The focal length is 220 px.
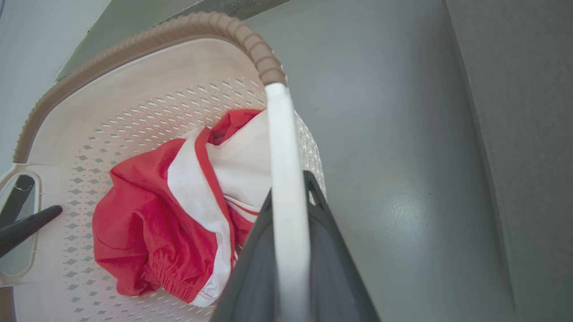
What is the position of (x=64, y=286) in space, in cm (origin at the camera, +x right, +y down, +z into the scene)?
(-21.7, 12.4, 19.5)

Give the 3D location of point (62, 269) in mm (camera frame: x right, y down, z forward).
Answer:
(-222, 109, 199)

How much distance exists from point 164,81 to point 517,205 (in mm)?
301

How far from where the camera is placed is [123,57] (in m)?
0.136

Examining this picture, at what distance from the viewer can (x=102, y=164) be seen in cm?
22.8

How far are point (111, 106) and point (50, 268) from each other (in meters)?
0.171

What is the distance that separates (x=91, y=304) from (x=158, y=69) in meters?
0.238

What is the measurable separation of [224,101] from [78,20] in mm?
749

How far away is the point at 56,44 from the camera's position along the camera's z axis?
1.846ft

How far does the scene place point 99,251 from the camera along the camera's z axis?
0.192m

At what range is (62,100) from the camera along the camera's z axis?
0.533ft

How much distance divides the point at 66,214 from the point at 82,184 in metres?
0.033

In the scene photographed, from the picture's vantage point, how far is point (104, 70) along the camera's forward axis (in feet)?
0.474

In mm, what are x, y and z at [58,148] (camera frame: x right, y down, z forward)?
(-219, -11, 196)

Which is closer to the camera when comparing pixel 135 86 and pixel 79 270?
pixel 135 86

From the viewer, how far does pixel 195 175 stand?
17.7 centimetres

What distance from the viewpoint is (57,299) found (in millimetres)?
187

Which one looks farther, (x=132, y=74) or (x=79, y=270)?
(x=79, y=270)

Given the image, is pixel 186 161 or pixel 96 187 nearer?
pixel 186 161

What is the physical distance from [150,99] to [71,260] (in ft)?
0.611

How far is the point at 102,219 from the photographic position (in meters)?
0.199
